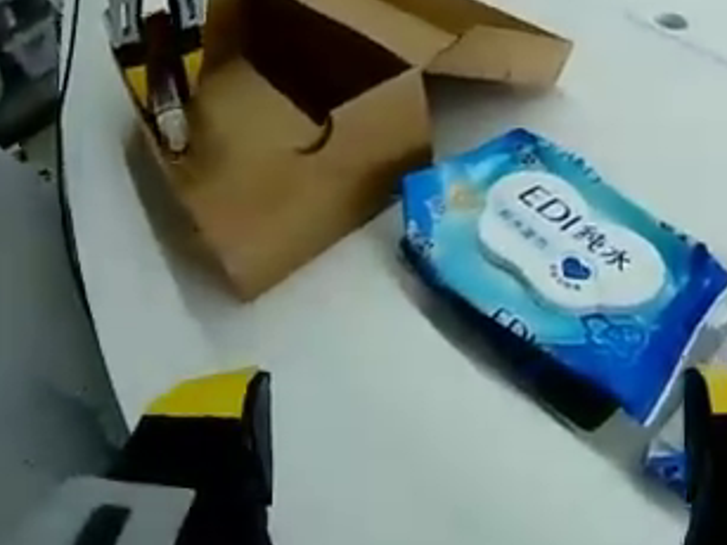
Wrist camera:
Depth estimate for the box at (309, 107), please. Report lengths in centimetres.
40.9 cm or so.

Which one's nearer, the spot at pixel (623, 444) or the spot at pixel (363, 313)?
Looks like the spot at pixel (623, 444).

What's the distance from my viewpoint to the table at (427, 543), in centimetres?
It's roughly 21.1 cm from the lens.

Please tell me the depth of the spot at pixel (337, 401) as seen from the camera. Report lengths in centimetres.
About 26.2 cm from the camera.

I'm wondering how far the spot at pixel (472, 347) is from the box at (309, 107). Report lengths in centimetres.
It's about 25.3 cm.

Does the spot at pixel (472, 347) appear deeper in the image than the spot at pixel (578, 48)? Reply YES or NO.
NO

